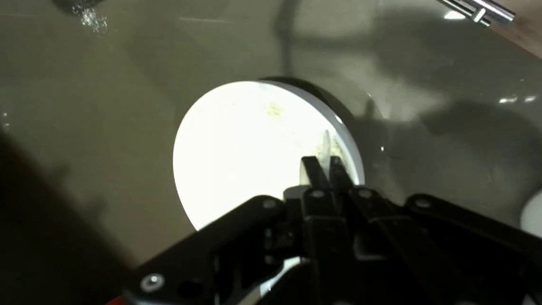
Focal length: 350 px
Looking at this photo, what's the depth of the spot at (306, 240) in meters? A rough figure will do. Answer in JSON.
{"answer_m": 0.10}
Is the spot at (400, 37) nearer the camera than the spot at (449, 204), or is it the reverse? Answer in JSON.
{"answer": "spot at (449, 204)"}
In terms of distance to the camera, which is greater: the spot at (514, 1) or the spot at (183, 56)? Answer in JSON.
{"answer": "spot at (183, 56)"}
